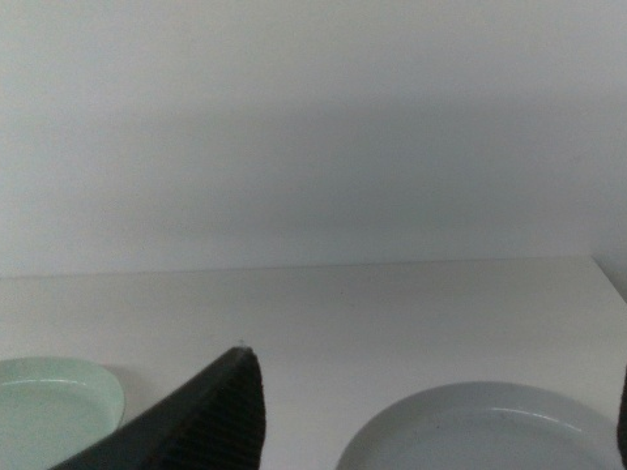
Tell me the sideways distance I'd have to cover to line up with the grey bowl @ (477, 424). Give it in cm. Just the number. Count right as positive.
3.9
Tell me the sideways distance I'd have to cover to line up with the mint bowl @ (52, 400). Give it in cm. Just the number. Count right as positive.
-27.0
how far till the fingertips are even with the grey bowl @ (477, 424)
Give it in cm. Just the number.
23.0
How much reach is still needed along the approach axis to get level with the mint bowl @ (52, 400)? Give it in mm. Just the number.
264
